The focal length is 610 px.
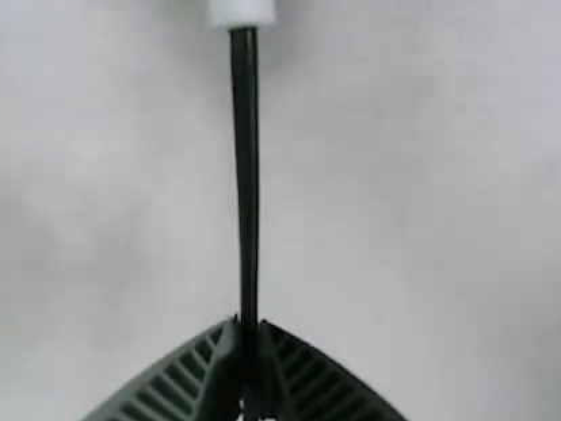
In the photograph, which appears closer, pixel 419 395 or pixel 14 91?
pixel 14 91

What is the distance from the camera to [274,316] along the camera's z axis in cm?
17.6

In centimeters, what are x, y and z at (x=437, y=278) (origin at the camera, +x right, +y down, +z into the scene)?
(4.4, 1.9, 17.1)

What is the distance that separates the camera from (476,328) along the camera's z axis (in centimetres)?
17.9

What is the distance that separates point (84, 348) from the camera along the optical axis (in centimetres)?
18.0

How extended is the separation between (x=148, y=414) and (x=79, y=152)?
0.262ft

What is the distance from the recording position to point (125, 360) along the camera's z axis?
18.2 centimetres

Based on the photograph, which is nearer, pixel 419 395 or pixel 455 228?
pixel 455 228

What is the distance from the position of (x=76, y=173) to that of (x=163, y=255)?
31mm

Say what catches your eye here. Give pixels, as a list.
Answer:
- black cord (244, 173)

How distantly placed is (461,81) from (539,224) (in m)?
0.047

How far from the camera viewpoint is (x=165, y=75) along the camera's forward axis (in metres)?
0.145

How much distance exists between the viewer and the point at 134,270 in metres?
0.169

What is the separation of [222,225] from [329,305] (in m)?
0.039

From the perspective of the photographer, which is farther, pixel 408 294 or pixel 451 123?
pixel 408 294

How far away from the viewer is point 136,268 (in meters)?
0.168

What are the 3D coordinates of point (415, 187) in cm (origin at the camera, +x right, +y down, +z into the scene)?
(3.5, -0.6, 15.9)

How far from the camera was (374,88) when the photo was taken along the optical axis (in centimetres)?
14.8
